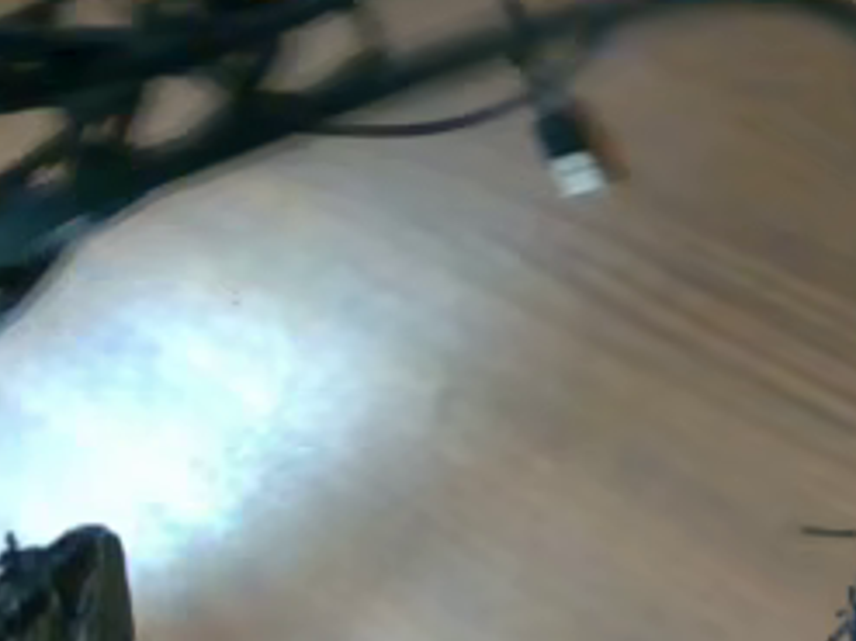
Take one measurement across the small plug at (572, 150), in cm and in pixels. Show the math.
Physical span ≈ 3.2 cm
Edges: (557, 108), (588, 192)
Span in the image = √((588 − 557)² + (192 − 108)²) = 90 px
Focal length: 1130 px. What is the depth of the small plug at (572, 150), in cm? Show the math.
Distance from the camera = focal length × physical span / span in the image = 1130 × 3.2 / 90 = 40.2 cm
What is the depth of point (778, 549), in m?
0.362
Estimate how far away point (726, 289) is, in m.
0.368
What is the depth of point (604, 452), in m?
0.395
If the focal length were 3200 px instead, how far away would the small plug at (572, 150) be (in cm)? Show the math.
Distance from the camera = focal length × physical span / span in the image = 3200 × 3.2 / 90 = 113.8 cm
